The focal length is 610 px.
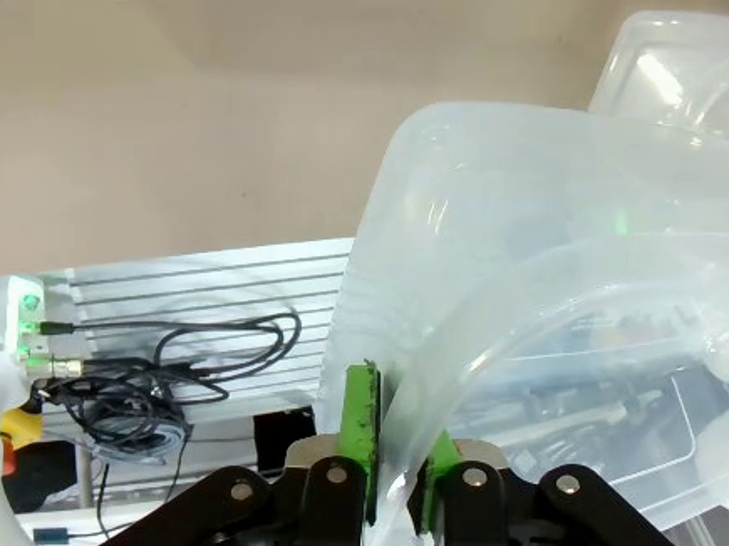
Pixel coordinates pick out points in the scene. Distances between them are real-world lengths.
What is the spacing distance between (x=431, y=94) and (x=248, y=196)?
12.6cm

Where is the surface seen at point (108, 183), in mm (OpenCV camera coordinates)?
(-147, -51, 325)

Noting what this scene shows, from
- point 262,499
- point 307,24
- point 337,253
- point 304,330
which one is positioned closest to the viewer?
point 262,499

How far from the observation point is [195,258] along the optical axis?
58.7cm

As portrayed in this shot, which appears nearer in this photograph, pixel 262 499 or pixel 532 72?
pixel 262 499

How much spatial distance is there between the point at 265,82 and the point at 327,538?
263 mm

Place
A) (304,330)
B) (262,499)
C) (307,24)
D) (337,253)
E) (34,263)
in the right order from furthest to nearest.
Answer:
(304,330), (337,253), (34,263), (307,24), (262,499)

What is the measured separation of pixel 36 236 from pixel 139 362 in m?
0.335

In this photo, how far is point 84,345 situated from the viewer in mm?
569

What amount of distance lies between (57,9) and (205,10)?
0.236ft

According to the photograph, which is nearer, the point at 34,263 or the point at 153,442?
the point at 34,263

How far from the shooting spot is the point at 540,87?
36.4 cm

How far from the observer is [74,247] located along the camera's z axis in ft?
1.155

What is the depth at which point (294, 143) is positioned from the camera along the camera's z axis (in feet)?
1.132

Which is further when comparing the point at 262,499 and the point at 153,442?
the point at 153,442

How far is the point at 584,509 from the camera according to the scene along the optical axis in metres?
0.100

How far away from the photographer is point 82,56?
0.862 feet

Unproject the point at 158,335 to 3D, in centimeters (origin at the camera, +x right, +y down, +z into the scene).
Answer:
(-22.6, 7.0, 64.0)

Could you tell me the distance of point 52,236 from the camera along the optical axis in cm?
34.1

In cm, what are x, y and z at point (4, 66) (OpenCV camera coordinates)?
(-17.7, -10.1, 25.0)

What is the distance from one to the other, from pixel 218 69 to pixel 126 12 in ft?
0.190

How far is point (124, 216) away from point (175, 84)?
9.6 cm

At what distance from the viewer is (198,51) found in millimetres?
282
